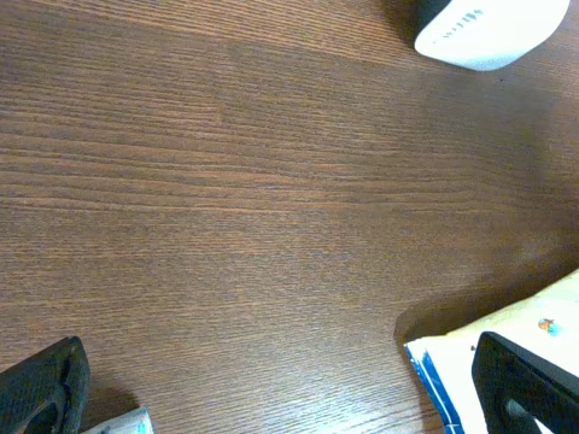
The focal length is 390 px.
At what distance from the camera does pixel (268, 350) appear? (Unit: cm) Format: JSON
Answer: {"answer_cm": 22.9}
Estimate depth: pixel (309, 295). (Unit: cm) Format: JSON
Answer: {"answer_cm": 24.2}
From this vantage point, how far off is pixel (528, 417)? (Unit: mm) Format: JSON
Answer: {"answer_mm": 76}
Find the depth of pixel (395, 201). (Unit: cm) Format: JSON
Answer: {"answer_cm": 27.3}
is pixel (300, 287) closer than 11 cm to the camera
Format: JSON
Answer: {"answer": false}
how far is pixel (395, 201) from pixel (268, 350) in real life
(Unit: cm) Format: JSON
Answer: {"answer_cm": 13.1}
